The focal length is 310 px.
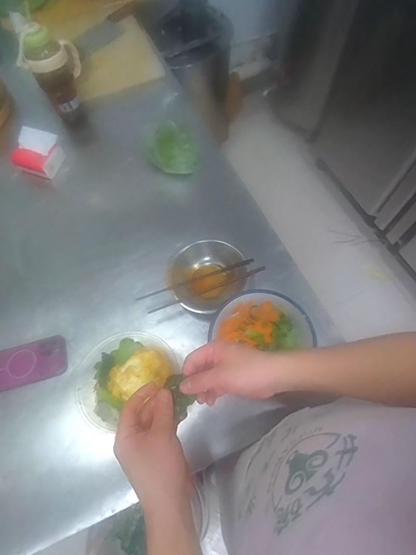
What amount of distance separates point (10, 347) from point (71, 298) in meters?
0.15

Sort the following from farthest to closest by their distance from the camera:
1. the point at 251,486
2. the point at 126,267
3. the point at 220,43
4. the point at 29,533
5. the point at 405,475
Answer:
the point at 220,43, the point at 126,267, the point at 29,533, the point at 251,486, the point at 405,475

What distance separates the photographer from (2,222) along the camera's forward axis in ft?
2.59

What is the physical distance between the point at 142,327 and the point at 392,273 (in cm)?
134.3

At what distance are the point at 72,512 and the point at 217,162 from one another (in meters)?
0.80

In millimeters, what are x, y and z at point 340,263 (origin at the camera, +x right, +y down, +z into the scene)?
(711, -76, 1687)

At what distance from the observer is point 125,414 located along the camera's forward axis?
35.4 cm

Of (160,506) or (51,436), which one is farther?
(51,436)

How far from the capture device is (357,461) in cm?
26.0

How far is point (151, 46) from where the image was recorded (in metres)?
1.02

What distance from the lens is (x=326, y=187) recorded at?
1703mm

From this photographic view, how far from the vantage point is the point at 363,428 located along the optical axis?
293 millimetres

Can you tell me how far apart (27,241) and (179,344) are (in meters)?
0.45

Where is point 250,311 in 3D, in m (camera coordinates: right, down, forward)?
(0.081, 0.065, 0.594)

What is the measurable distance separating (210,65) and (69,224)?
1097mm

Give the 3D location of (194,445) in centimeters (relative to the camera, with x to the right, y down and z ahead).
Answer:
(-2.4, 29.1, 54.5)

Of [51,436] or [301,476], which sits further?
[51,436]

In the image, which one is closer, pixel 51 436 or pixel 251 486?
pixel 251 486

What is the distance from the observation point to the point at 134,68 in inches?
39.09

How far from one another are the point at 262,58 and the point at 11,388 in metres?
2.15

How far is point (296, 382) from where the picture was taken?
370 mm

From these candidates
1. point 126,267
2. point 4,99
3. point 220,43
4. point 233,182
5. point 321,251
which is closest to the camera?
point 126,267

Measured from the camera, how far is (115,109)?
95.2cm
